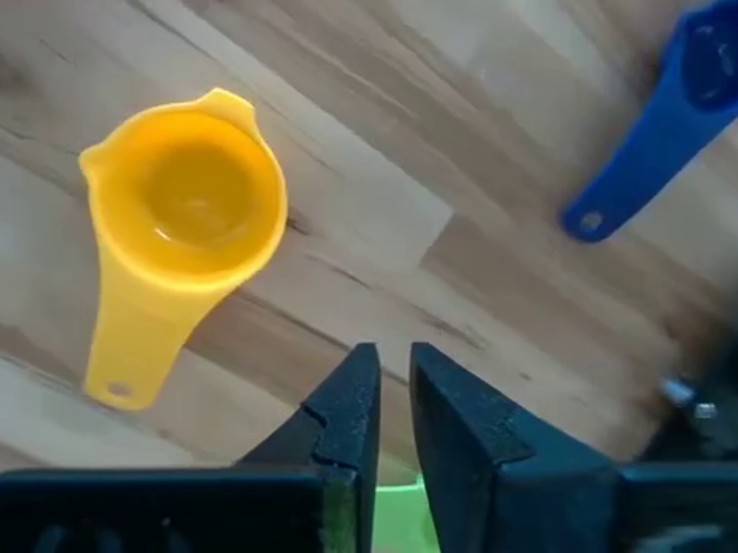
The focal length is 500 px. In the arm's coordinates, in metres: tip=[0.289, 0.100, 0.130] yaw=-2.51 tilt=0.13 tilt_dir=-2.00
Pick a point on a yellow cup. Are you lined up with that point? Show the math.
Yellow cup: pixel (180, 171)
Spot straight below the gripper: (340, 231)
Offset right in the image ≈ -0.069 m
Offset up in the image ≈ 0.031 m
Image right, in the arm's axes = (cos(yaw), sin(yaw)) = (cos(-2.51), sin(-2.51)) = (-0.807, -0.590)
Image up, in the arm's axes = (-sin(yaw), cos(yaw)) = (0.590, -0.807)
Move = offset right × image right + offset up × image up = -0.069 × (-0.807, -0.590) + 0.031 × (0.590, -0.807) = (0.074, 0.016) m
Goal = tip + move = (0.289, 0.100) + (0.074, 0.016) = (0.363, 0.116) m
Distance to move = √(0.074² + 0.016²) = 0.076 m
Lined up (within 0.02 m)? 0.076 ≥ 0.02, so no
